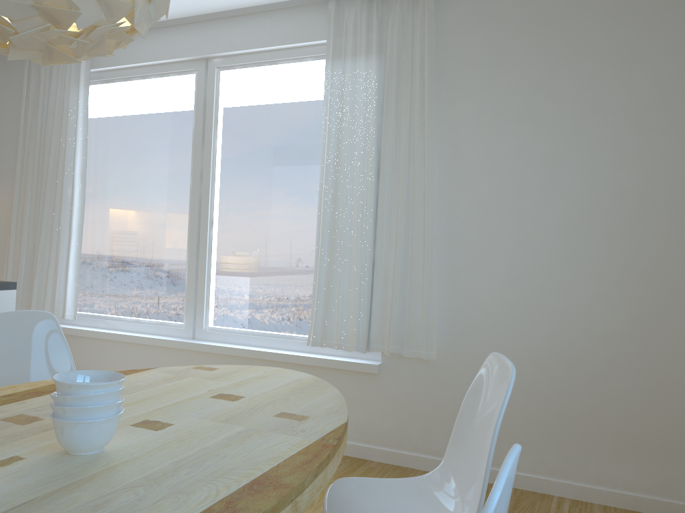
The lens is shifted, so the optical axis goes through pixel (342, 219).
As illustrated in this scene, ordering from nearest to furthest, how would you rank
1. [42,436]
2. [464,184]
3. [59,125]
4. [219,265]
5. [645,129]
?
[42,436], [645,129], [464,184], [219,265], [59,125]

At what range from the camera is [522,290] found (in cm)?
307

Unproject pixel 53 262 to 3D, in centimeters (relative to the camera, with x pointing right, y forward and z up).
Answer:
(-211, 432, -32)

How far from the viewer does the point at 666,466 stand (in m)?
2.76

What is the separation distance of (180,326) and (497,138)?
7.96 feet

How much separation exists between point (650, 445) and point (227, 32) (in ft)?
11.2

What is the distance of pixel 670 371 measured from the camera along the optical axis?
277 centimetres

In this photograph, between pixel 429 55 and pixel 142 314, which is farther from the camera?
pixel 142 314

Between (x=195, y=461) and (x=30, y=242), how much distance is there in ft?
12.6

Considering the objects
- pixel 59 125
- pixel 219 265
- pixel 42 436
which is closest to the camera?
pixel 42 436

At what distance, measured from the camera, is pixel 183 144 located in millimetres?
4149

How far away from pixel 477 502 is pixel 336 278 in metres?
1.99

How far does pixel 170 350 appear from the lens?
3.97 m

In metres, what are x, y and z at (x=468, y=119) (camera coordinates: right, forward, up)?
(0.69, 3.24, 0.55)

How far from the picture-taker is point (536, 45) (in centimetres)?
311

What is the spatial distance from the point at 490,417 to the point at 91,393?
1.04 metres

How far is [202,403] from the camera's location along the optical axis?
170 centimetres

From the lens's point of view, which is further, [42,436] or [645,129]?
[645,129]

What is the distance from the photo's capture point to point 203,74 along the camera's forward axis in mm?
4073

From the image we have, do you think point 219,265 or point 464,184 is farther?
point 219,265

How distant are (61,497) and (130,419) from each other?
0.48 meters

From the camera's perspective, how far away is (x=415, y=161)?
10.8 feet

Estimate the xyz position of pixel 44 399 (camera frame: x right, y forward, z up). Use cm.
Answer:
(-85, 168, -51)
